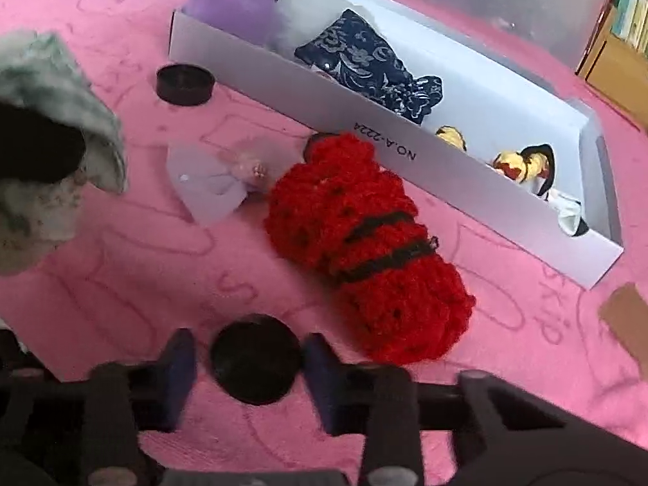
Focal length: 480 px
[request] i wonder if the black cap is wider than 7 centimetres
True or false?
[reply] false
